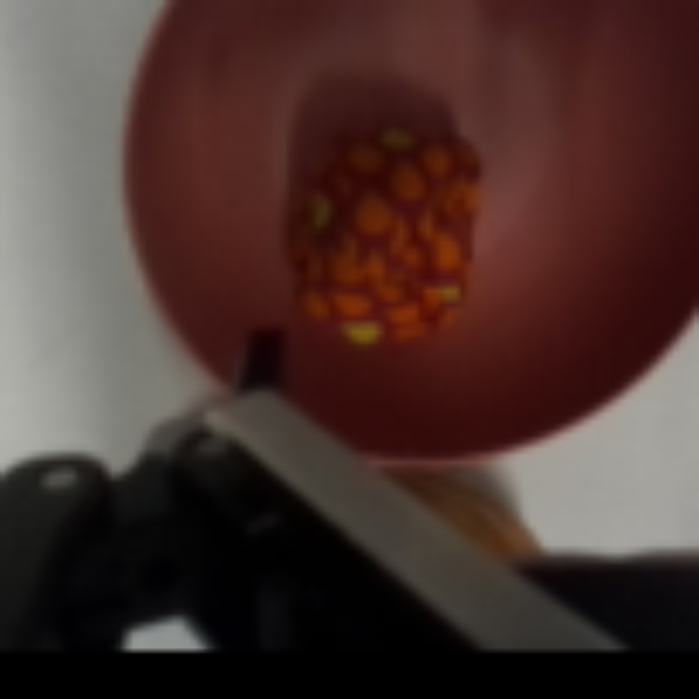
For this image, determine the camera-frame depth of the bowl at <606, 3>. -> ~23.3cm
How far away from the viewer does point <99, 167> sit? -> ~26.5cm
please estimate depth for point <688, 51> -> ~22.3cm
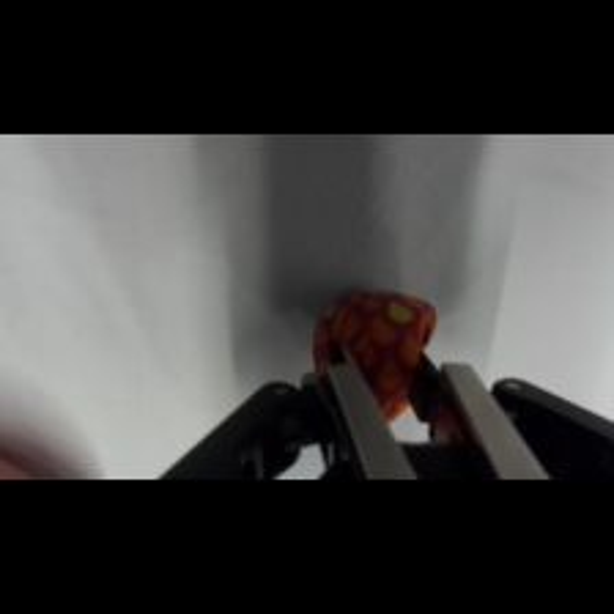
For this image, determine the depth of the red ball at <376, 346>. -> ~12.6cm
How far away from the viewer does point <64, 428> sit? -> ~17.7cm
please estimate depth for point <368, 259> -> ~16.1cm
